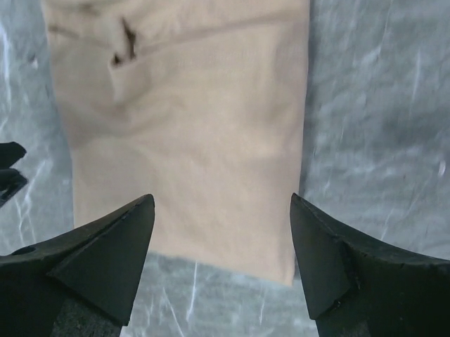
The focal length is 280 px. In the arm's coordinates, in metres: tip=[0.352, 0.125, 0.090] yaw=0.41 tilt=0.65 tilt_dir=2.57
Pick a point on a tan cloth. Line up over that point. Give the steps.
Tan cloth: pixel (191, 123)
Where the gripper would land: (263, 158)
Error right in the image ~ -0.063 m
Error up in the image ~ 0.024 m
Image right, in the arm's axes = (cos(yaw), sin(yaw)) = (cos(0.41), sin(0.41)) = (0.917, 0.399)
Image up, in the arm's axes = (-sin(yaw), cos(yaw)) = (-0.399, 0.917)
Move = error right * image right + error up * image up = -0.063 * (0.917, 0.399) + 0.024 * (-0.399, 0.917) = (-0.067, -0.003) m
New position = tip + move = (0.352, 0.125) + (-0.067, -0.003) = (0.285, 0.122) m
Length of the move = sqrt((-0.067)**2 + (-0.003)**2) = 0.067 m
Already lined up (within 0.02 m)? 0.067 >= 0.02, so no
